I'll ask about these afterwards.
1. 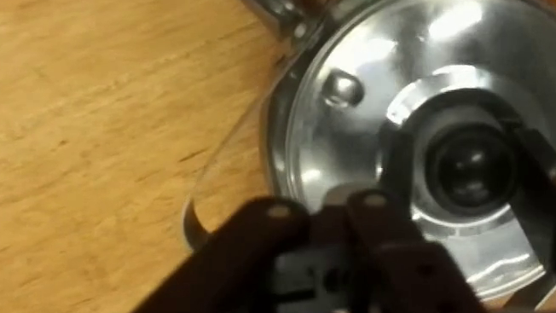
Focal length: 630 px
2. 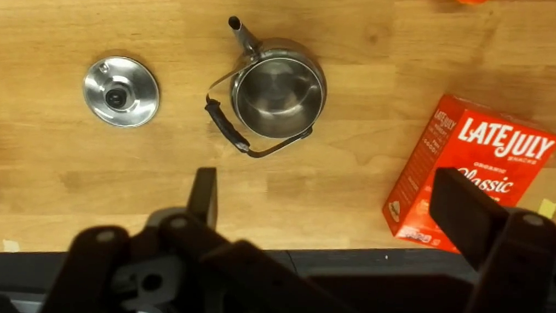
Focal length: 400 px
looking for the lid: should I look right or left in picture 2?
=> left
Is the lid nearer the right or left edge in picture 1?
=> right
